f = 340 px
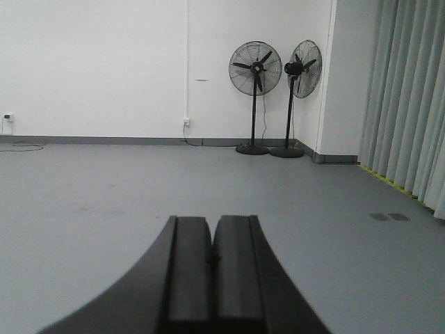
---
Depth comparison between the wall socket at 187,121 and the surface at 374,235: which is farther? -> The wall socket at 187,121.
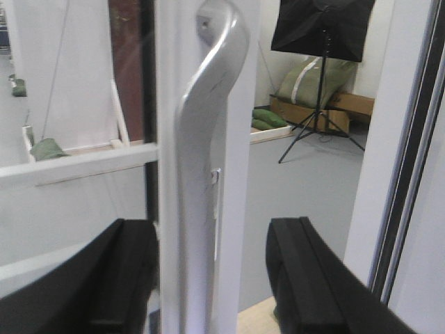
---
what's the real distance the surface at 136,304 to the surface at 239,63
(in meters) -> 0.19 m.
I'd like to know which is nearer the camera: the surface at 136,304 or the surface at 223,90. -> The surface at 136,304.
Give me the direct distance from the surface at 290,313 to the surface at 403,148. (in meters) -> 0.46 m.
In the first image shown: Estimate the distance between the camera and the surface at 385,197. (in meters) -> 2.69 m.
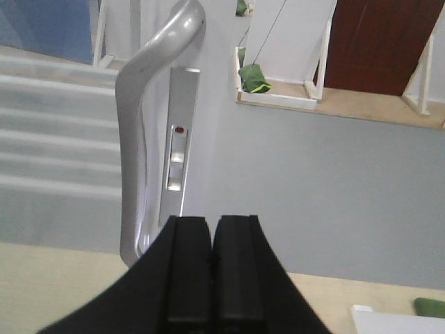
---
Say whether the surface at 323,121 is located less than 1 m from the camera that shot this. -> No.
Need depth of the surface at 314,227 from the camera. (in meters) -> 1.60 m.
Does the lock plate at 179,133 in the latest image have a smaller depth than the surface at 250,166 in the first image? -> Yes.
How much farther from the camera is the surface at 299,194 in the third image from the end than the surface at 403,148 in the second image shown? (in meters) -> 2.26 m.
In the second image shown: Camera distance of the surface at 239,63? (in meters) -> 0.24 m.
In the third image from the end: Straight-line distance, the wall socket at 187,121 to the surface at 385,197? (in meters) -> 2.26 m.
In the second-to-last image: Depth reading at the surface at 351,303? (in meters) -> 0.07 m.
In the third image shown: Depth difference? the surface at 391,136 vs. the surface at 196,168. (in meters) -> 2.03 m.
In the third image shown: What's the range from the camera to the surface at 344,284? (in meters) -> 1.34 m.
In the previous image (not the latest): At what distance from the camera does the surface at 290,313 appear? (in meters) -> 0.08 m.
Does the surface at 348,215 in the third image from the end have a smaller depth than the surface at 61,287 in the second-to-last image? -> No.
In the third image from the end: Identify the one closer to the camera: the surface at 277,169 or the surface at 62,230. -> The surface at 62,230.
